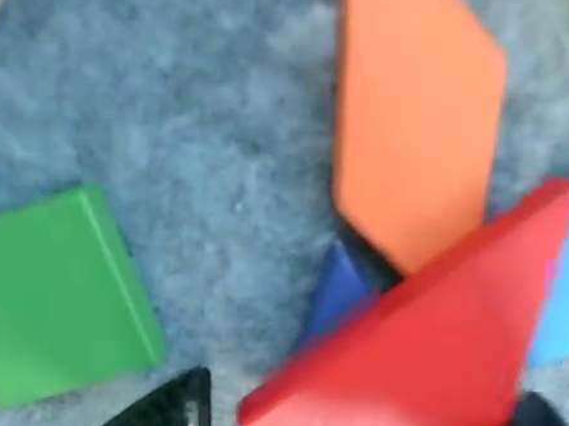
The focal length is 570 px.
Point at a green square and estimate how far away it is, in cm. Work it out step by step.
Location: (35, 293)
Edge pixels: (4, 212), (74, 390)
Size in pixels = √((74 - 4)² + (390 - 212)²) = 191 px
Real size ≈ 3.5 cm
Depth = focal length · real size / size in pixels = 570 · 3.5 / 191 = 10.4 cm
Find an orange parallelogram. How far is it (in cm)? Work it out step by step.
Location: (417, 101)
Edge pixels: (334, 121), (497, 127)
Size in pixels = √((497 - 334)² + (127 - 121)²) = 163 px
Real size ≈ 2.6 cm
Depth = focal length · real size / size in pixels = 570 · 2.6 / 163 = 9.1 cm
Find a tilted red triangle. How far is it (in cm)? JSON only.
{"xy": [417, 381], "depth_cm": 10.0}
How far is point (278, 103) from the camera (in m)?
0.099
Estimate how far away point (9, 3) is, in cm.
9.3
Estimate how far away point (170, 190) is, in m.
0.105
